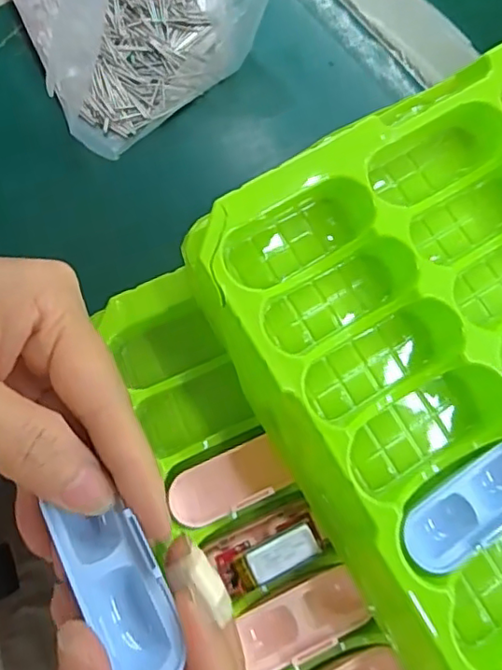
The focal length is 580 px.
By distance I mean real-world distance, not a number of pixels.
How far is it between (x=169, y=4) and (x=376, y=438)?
0.879 ft

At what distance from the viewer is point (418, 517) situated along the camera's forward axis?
0.812 feet

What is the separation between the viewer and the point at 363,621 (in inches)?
10.48

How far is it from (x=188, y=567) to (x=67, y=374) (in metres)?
0.067

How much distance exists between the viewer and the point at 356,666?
0.266 m

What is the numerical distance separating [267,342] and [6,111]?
0.737 feet

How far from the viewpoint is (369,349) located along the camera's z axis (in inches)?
10.55

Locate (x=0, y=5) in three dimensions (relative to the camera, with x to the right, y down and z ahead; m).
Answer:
(-0.154, -0.202, 0.314)

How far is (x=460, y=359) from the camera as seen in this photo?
0.251 m

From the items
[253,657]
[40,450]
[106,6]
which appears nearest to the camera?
[40,450]

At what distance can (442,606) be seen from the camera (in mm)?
232

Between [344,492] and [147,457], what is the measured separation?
0.092m

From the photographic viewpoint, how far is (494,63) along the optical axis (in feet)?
0.873

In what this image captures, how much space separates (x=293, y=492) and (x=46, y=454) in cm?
13.4

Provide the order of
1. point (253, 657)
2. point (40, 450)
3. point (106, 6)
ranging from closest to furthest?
point (40, 450) → point (253, 657) → point (106, 6)

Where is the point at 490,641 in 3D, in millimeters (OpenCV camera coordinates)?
(87, 111, 252)

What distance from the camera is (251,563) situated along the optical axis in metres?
0.253

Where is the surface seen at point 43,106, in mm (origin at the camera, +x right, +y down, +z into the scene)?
(-128, -140, 328)

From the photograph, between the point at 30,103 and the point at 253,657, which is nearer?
the point at 253,657

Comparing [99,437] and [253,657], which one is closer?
[99,437]

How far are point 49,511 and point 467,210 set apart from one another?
0.224 meters

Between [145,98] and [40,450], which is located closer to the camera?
[40,450]

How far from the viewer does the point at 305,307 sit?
266 mm
